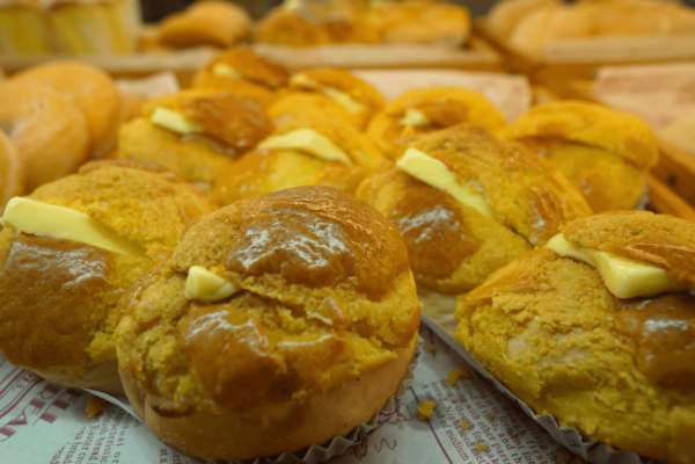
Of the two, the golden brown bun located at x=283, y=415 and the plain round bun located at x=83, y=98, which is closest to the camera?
the golden brown bun
